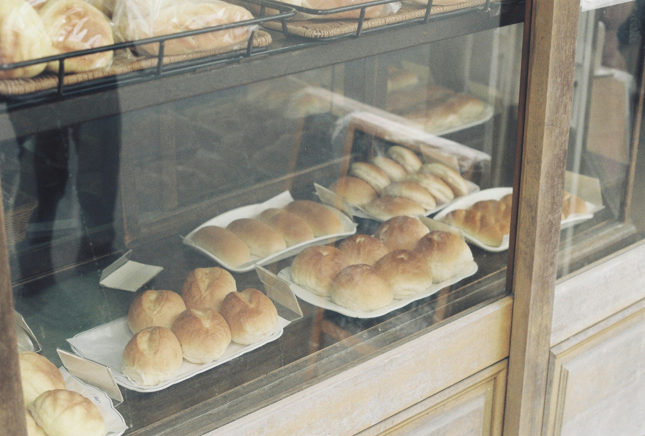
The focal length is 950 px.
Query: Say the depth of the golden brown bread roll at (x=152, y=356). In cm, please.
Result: 131cm
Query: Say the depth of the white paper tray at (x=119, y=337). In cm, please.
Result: 136cm
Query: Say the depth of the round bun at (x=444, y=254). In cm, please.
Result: 156cm
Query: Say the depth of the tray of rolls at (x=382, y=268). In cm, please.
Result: 153cm
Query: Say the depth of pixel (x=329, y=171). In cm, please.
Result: 169cm
